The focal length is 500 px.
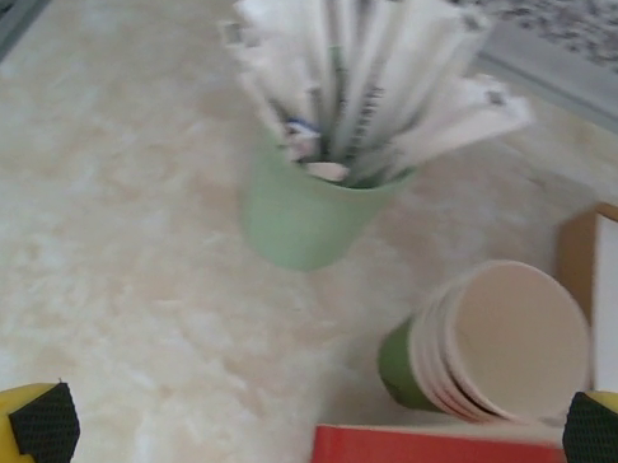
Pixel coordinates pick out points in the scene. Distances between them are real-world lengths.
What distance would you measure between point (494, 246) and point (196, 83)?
0.321 m

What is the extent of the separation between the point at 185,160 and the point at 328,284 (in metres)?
0.164

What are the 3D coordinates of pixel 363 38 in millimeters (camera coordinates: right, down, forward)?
(32, -112, 291)

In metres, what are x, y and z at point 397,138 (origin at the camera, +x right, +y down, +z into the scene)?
(0.053, -0.056, 0.297)

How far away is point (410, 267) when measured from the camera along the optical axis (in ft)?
1.471

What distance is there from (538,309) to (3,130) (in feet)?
1.398

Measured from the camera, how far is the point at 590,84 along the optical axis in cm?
57.7

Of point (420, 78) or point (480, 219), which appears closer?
point (420, 78)

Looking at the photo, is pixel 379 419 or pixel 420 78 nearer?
pixel 420 78

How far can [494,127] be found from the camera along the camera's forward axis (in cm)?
26.2

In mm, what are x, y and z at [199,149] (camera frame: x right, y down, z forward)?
(-97, -73, 444)

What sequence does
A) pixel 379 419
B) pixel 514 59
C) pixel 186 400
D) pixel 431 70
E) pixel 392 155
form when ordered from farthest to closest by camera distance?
pixel 514 59, pixel 379 419, pixel 186 400, pixel 392 155, pixel 431 70

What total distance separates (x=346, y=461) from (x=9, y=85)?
0.402 metres

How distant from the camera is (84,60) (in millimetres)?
451

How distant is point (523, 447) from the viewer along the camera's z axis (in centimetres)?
14.3

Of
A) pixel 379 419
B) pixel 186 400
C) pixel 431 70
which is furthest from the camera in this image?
pixel 379 419

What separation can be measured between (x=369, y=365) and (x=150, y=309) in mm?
179

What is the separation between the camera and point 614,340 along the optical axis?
1.378 feet

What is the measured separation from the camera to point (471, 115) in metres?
0.263

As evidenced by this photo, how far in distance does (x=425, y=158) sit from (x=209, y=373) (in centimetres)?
22.5

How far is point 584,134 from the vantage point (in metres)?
0.558

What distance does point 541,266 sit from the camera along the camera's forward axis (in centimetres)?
48.1

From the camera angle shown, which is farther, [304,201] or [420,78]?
[304,201]
